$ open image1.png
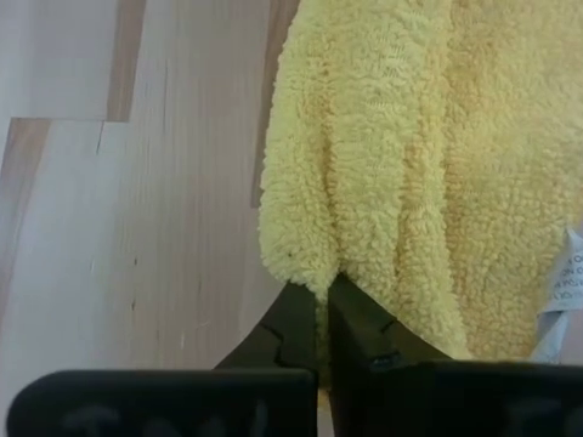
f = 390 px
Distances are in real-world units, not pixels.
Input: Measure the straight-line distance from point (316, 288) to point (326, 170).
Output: Roughly 30 millimeters
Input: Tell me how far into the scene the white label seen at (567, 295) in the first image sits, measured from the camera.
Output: Roughly 102 millimeters
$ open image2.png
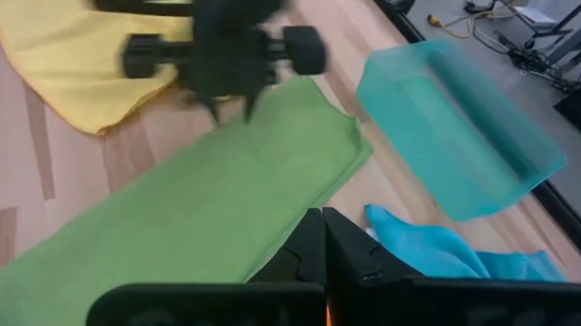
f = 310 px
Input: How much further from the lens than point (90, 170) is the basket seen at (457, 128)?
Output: Roughly 186 millimeters
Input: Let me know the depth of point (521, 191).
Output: Roughly 389 millimeters
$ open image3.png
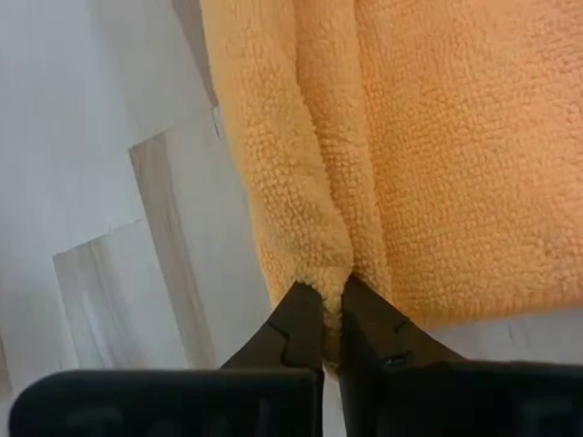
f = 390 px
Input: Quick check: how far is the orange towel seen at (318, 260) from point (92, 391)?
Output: Roughly 71 millimeters
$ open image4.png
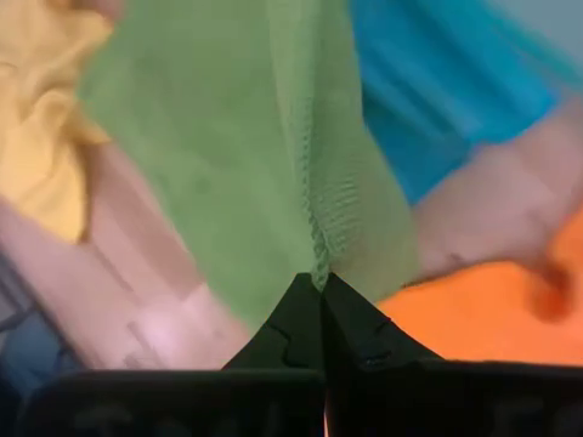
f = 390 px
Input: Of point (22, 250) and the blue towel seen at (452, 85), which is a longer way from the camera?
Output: Point (22, 250)
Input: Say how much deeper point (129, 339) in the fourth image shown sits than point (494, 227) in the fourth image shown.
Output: Roughly 161 millimeters
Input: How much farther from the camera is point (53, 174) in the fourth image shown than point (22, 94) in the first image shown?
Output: 313 millimeters
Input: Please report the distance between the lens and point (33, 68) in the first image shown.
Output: Roughly 111 millimeters
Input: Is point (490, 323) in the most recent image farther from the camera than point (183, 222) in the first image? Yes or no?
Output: Yes
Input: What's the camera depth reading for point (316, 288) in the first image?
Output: Roughly 94 millimeters
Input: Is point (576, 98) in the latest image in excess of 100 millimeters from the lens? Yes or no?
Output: Yes
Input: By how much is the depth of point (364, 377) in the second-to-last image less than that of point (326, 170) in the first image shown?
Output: 32 millimeters
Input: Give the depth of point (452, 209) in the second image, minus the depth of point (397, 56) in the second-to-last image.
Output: 264 millimeters
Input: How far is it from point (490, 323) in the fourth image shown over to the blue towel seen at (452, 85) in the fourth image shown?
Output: Roughly 166 millimeters
